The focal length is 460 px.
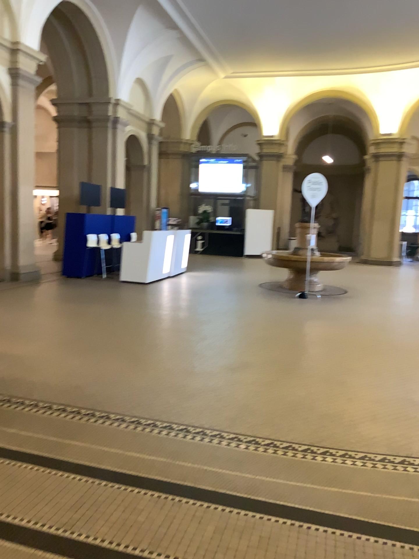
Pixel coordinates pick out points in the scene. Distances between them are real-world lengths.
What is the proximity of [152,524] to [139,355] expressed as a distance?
8.73 feet

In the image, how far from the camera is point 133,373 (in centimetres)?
441

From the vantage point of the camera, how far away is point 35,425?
3268 millimetres

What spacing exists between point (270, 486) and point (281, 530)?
14.3 inches

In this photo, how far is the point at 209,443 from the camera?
3.15 meters

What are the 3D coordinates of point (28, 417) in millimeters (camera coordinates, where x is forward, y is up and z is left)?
(3398, -1050, 1318)

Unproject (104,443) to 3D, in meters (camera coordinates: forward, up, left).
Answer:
(3.07, -1.12, 0.69)

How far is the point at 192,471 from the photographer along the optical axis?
9.12 feet

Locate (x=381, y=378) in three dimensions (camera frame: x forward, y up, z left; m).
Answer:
(4.59, -1.03, -1.71)

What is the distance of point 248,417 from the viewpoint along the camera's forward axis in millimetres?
3605

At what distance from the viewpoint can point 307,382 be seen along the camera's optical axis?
14.4 feet

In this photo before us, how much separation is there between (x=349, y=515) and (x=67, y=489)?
1.51 m

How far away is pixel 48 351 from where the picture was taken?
188 inches

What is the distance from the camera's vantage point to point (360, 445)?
320cm

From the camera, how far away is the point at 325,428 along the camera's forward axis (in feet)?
11.3

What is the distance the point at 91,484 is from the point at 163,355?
2.37 metres
